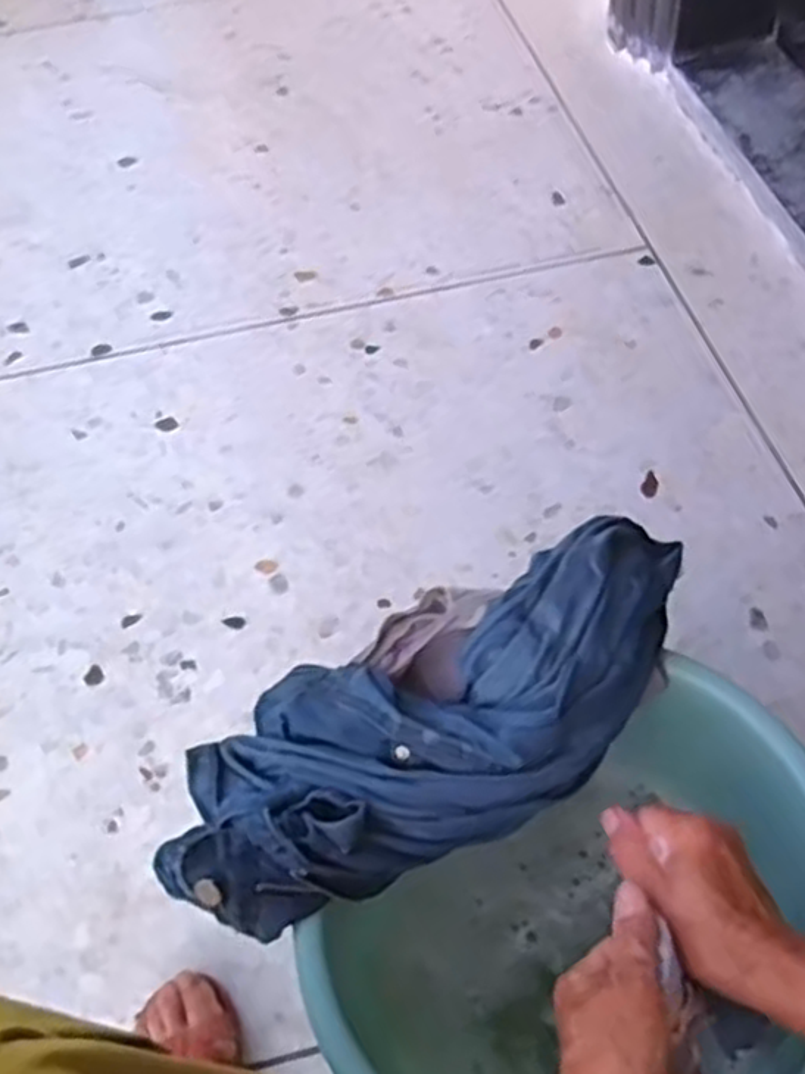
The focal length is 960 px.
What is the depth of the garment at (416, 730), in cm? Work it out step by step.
Edge pixels: (152, 867), (679, 577)
Physical size ~ 36.0 cm
Apparent size = sqrt((679 - 152)**2 + (867 - 577)**2) = 602 px
Depth = focal length * physical size / apparent size = 960 * 36.0 / 602 = 57.4 cm
